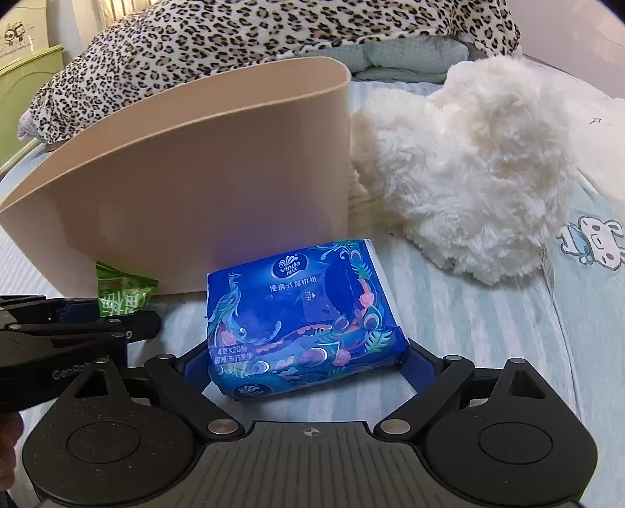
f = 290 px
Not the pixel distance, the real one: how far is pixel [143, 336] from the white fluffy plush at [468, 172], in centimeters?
Around 21.8cm, point to point.
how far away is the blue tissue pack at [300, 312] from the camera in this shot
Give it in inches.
The depth is 4.8in.
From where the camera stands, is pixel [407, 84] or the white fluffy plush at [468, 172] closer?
The white fluffy plush at [468, 172] is in front.
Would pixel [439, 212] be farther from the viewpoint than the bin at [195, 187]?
Yes
